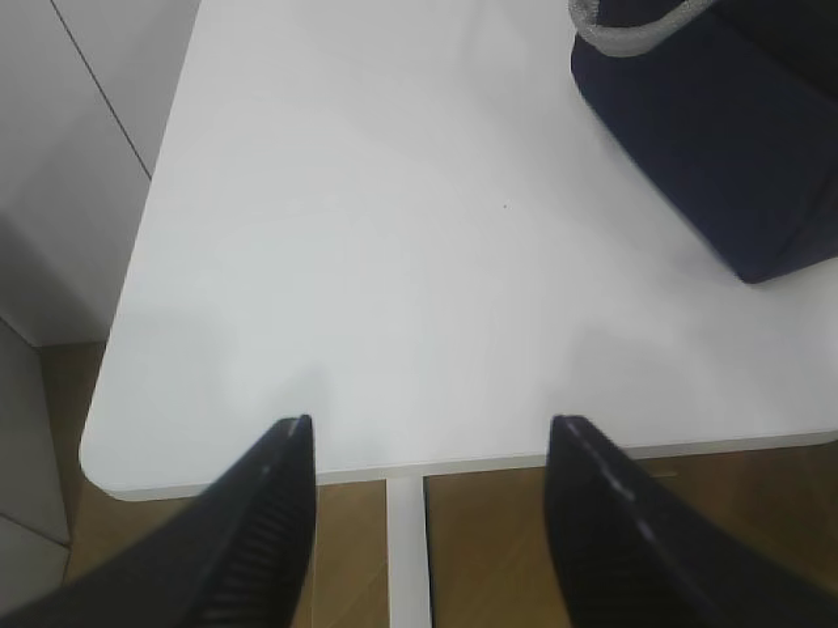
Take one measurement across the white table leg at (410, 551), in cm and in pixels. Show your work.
True size ≈ 4.9 cm
Edge pixels: (388, 553), (425, 551)
Size in the image = √((425 - 388)² + (553 - 551)²) = 37 px
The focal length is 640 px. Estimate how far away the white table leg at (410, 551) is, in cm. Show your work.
Distance from the camera = focal length · true size / size in the image = 640 · 4.9 / 37 = 84.8 cm
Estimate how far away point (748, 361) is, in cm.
37.1
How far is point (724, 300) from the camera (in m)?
0.396
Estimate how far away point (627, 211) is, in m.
0.440
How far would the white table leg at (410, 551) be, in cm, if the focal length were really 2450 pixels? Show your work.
Distance from the camera = focal length · true size / size in the image = 2450 · 4.9 / 37 = 324.5 cm
